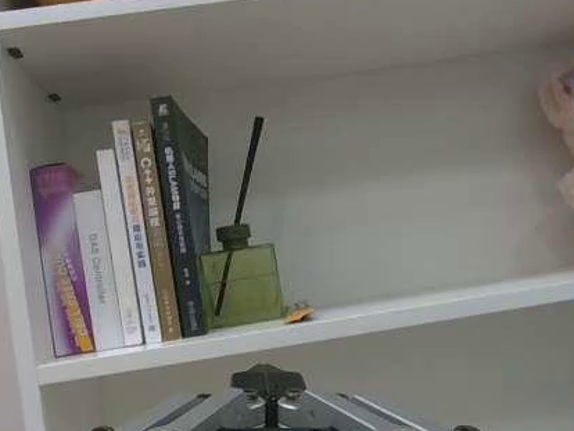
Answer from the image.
the spot at pixel (89, 408) camera range - 64.0 centimetres.
line length the spot at pixel (279, 264) to the spot at pixel (29, 14) - 43.1 centimetres.
viewer distance to the spot at pixel (502, 351) - 78.8 centimetres.
lens-to-spot at pixel (29, 14) distance - 52.3 centimetres.
